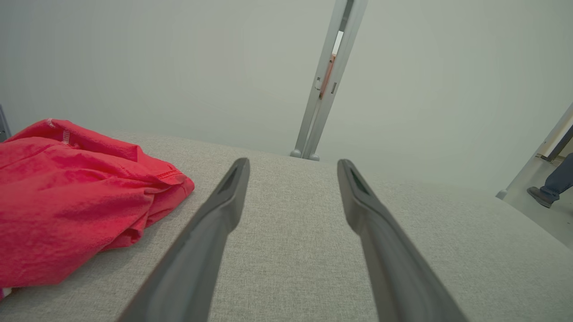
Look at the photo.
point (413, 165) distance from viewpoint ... 85.0 centimetres
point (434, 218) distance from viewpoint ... 38.8 centimetres
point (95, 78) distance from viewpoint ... 63.6 centimetres
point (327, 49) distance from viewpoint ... 64.7 centimetres
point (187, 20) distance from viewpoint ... 58.6 centimetres
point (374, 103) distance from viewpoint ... 72.5 centimetres
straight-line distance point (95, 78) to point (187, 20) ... 33.7 centimetres
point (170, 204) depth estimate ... 25.4 centimetres
